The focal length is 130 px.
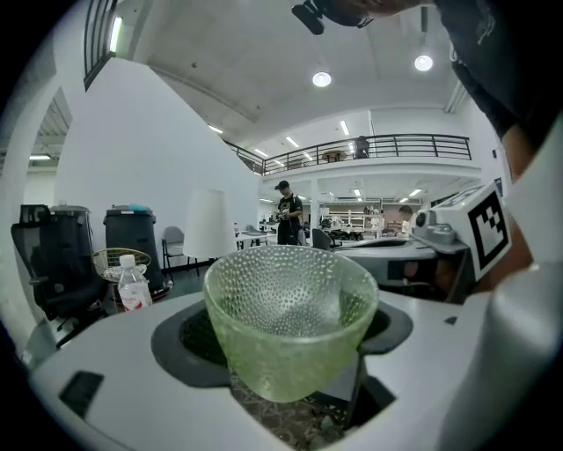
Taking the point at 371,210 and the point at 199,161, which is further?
the point at 371,210

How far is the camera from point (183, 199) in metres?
1.926

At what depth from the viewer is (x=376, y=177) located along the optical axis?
345.9 centimetres

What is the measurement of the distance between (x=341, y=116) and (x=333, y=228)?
4.766m

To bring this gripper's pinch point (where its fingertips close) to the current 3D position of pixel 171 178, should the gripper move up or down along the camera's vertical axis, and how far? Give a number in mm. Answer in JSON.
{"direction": "up", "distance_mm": 813}

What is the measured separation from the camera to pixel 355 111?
11.286ft

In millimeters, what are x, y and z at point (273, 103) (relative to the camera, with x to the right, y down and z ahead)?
(-471, -5055, 4367)

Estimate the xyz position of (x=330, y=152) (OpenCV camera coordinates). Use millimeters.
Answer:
(1627, -2575, 4250)

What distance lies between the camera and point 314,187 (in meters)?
4.202

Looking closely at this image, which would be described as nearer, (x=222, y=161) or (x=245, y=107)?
(x=222, y=161)

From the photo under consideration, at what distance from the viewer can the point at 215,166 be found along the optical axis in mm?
2382

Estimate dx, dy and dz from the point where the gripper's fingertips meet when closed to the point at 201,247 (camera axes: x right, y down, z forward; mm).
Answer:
(-210, 0, 180)

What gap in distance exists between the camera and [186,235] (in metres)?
0.298

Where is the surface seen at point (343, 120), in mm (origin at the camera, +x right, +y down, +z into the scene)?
(2569, -4580, 4626)

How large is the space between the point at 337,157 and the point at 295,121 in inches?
90.84

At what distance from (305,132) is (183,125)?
584.9cm

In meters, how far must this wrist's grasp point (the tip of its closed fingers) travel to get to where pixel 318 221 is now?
4.307

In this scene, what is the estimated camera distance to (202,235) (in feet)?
0.961

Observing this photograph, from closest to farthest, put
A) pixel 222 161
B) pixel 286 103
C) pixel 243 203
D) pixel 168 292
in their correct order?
pixel 168 292 < pixel 222 161 < pixel 243 203 < pixel 286 103

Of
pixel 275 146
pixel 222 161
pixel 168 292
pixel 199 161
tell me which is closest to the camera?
pixel 168 292

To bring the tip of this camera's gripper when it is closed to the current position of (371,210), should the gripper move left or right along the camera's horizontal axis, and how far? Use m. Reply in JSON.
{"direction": "right", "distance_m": 2.626}

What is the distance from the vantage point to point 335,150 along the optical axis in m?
4.244

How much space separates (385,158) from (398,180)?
103.2 cm

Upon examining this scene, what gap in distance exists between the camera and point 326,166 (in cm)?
384.0

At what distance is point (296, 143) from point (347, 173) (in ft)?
15.318

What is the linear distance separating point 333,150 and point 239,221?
14.142ft

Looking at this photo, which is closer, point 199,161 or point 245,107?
point 199,161
